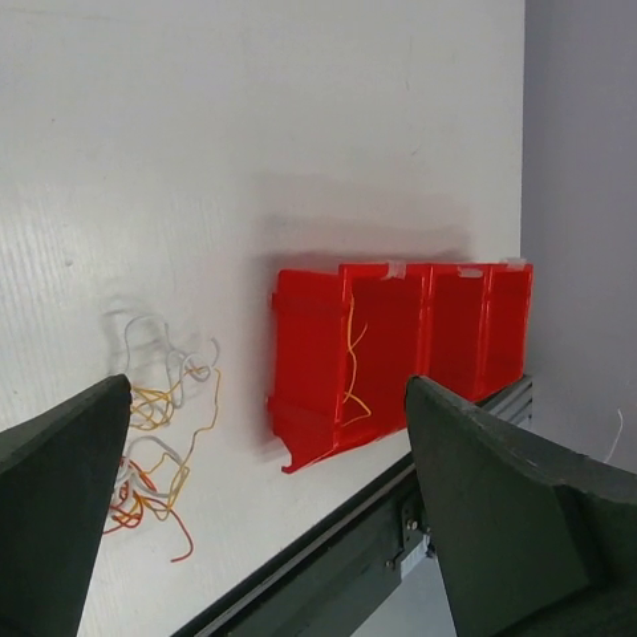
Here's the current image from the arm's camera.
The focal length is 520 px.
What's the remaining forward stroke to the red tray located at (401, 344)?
approx. 209 mm

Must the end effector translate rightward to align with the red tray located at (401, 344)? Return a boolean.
true

